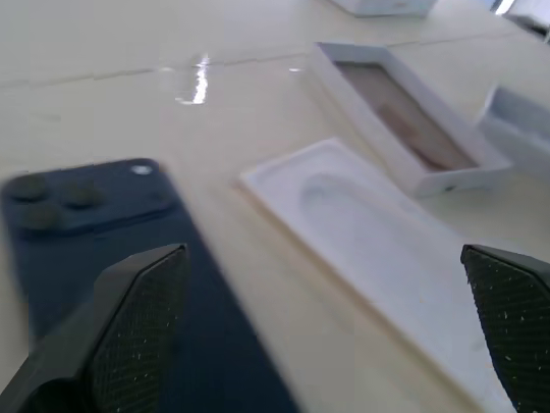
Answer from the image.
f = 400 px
- front-most of the point at (x=399, y=394), the point at (x=332, y=210): the point at (x=399, y=394)
- camera range to the point at (x=328, y=70): 0.34 m
- measured distance the point at (x=328, y=70) to the point at (x=87, y=174): 0.22 m
- the point at (x=411, y=151) behind the point at (x=118, y=304) (depth): 0.24 m
- distance camera to the point at (x=214, y=152): 0.25 m
- line length the point at (x=411, y=151) to the point at (x=118, y=304): 0.28 m
